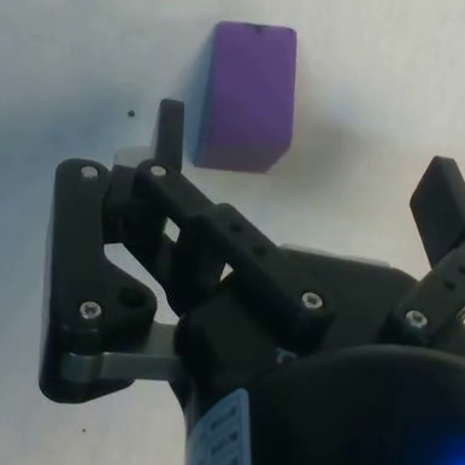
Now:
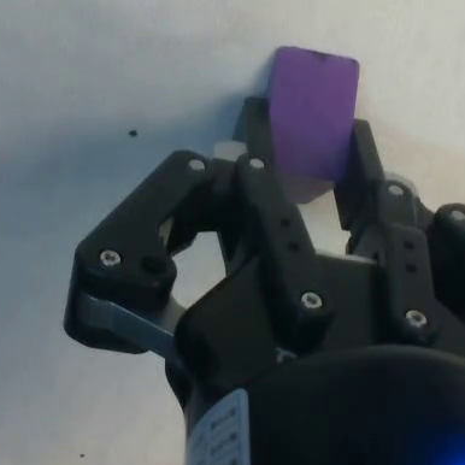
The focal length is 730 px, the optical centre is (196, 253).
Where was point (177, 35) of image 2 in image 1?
[167, 22]
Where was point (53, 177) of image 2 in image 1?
[51, 160]
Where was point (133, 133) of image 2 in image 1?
[126, 116]
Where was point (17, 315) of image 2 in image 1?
[19, 293]
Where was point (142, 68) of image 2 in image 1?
[134, 53]
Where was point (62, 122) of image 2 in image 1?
[59, 106]
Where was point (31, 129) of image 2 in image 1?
[30, 113]
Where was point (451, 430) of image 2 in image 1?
on the gripper
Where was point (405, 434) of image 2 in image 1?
on the gripper
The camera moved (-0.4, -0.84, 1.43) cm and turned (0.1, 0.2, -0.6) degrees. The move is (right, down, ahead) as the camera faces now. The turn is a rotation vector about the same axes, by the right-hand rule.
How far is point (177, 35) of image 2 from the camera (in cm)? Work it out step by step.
Same point in image 1: (167, 22)
Lens distortion: small
Corrected for the turn = (167, 22) rotated by (-0.1, -0.2, 0.6) degrees = (167, 23)
Parallax in y = 23 - 35 = -12 px
Pixels from centre = 23 - 253 = -230 px
Depth = (focal length · move down - pixels from centre · move ahead) / parallax = (730 · (-0.84) - (-230) · 1.43) / (-12) = (-613.2 - (-328.9)) / (-12) = -284.3 / (-12) = 23.7 cm
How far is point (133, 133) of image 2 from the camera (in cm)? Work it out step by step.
Same point in image 1: (126, 116)
Lens distortion: small
Corrected for the turn = (126, 116) rotated by (-0.1, -0.2, 0.6) degrees = (125, 117)
Parallax in y = 117 - 133 = -16 px
Pixels from centre = 117 - 253 = -136 px
Depth = (focal length · move down - pixels from centre · move ahead) / parallax = (730 · (-0.84) - (-136) · 1.43) / (-16) = (-613.2 - (-194.48)) / (-16) = -418.72 / (-16) = 26.2 cm
